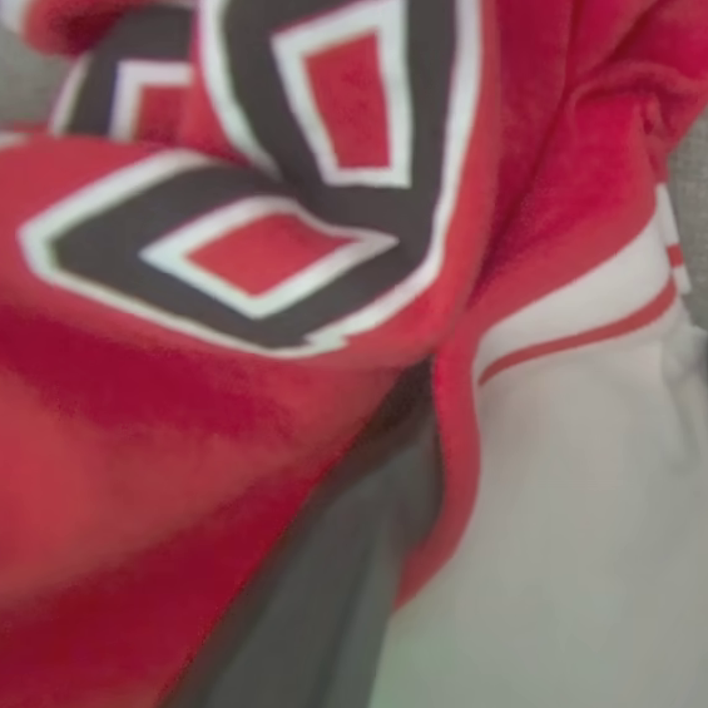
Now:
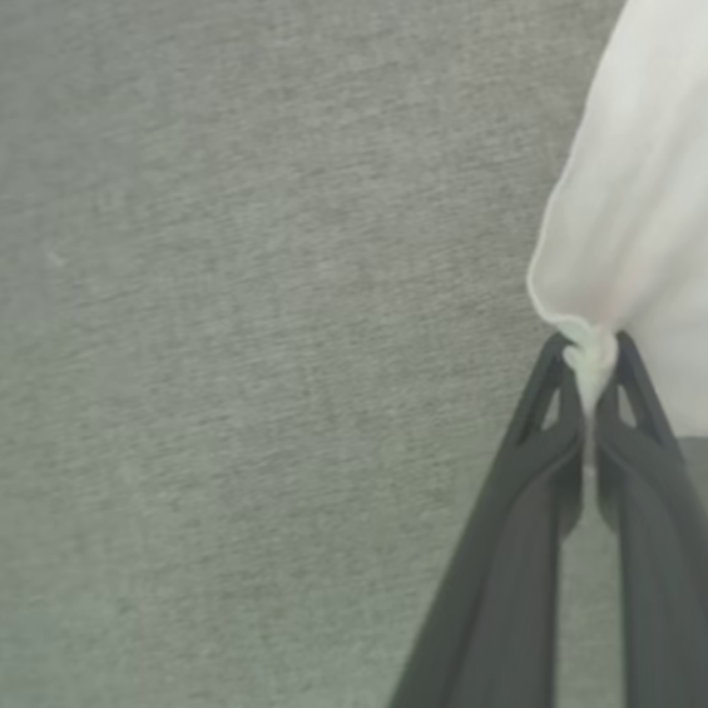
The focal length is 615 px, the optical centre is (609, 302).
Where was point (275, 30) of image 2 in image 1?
out of view
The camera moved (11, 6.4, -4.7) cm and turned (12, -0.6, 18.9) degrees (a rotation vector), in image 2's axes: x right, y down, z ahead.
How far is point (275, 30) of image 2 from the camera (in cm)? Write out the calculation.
Match in image 1: out of view, so can't triangulate
Depth by eye: about 14.2 cm
